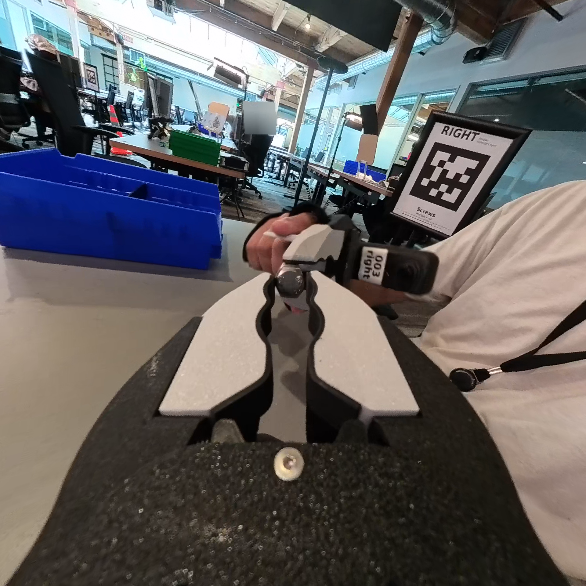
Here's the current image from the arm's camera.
The camera's distance to the blue bin located at (104, 218) comes out to 13 inches.
The camera's distance to the black lanyard located at (523, 361) comes out to 12 inches.
The camera's distance to the table located at (79, 333) comes out to 10 inches.
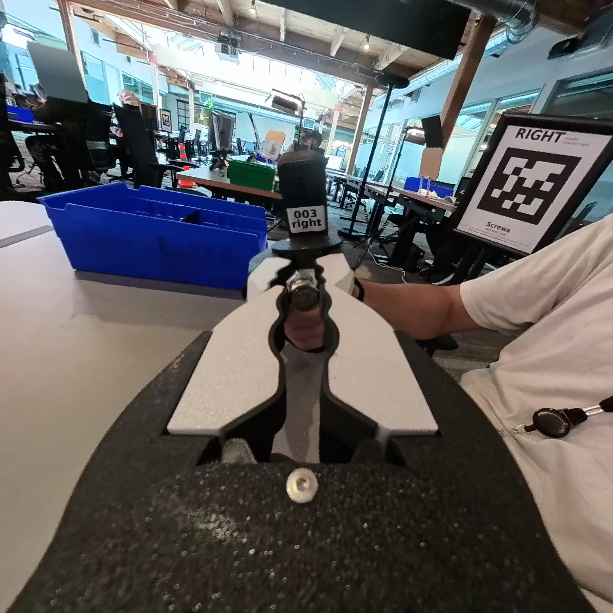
The camera's distance to the framed marker sign located at (527, 189) comes out to 26 inches.
The camera's distance to the steel bolt located at (303, 298) comes out to 5 inches.
The camera's distance to the blue plastic bin located at (159, 245) comes out to 15 inches.
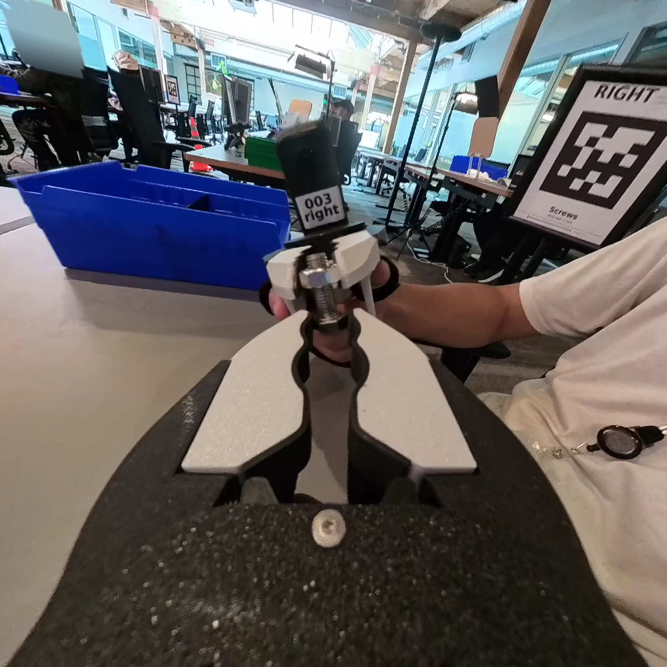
The camera's distance to the silver hex nut located at (319, 278) comes out to 5 inches.
The camera's distance to the grey table located at (108, 361) comes out to 10 inches.
The camera's distance to the silver bolt located at (323, 301) comes out to 5 inches.
